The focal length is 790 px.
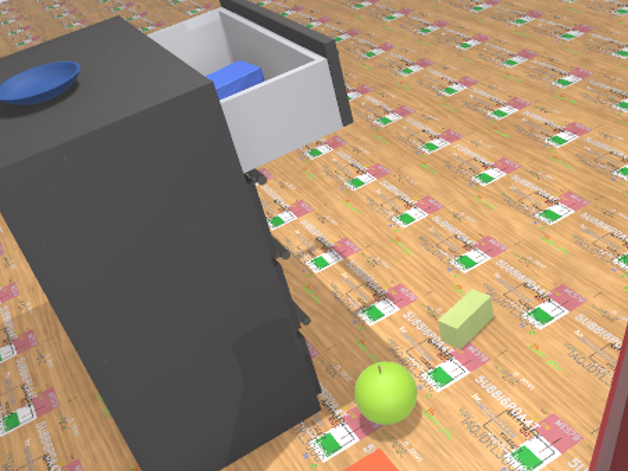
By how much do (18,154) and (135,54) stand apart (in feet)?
0.640

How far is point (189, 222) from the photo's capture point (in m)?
0.746

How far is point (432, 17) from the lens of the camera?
74.28 inches

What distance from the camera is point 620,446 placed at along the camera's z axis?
2.577ft

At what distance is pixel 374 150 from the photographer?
1412mm

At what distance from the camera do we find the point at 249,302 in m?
0.816

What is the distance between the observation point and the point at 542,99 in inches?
56.12

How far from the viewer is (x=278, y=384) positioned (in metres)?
0.882

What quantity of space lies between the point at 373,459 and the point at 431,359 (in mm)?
161

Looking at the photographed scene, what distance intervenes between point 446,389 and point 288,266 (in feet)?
1.183

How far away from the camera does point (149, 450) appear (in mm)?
835

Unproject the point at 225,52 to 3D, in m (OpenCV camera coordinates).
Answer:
(-0.110, -0.229, 0.991)

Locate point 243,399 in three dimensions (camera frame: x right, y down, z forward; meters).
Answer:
(-0.076, 0.178, 0.867)

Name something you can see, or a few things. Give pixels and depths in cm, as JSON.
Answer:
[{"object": "block", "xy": [466, 318], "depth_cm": 94.7}]
